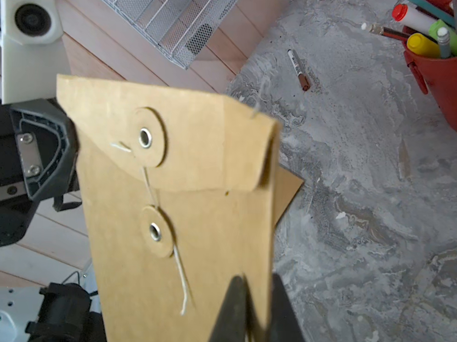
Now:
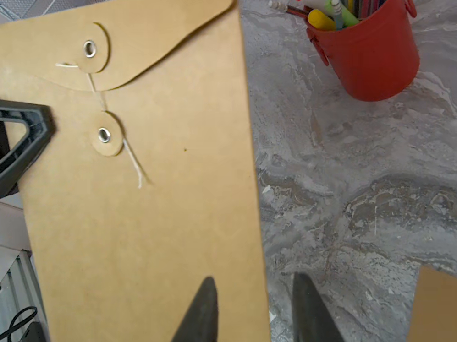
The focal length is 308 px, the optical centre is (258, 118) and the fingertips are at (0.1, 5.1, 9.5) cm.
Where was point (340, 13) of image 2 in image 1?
[448, 42]
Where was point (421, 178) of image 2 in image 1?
out of view
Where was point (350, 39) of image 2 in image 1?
out of view
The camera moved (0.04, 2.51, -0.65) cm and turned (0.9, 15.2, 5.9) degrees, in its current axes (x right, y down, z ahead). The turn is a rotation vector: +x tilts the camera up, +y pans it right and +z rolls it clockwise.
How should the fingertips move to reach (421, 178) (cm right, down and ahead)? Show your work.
Match in image 1: out of view, so can't triangulate
Depth ~ 29.8 cm
Right of the camera ~ 15.8 cm
Down from the camera ~ 5.4 cm
From the fingertips = (right, down, depth) - fingertips = (15.8, 5.4, 29.8) - (0.1, 5.1, 9.5) = (15.7, 0.3, 20.3) cm
Is that point where the fingertips would close? no
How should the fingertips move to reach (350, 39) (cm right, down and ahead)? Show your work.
Match in image 1: out of view, so can't triangulate
Depth ~ 29.5 cm
Right of the camera ~ 8.9 cm
Down from the camera ~ -7.1 cm
From the fingertips = (right, down, depth) - fingertips = (8.9, -7.1, 29.5) - (0.1, 5.1, 9.5) = (8.8, -12.2, 20.0) cm
Is that point where the fingertips would close? no
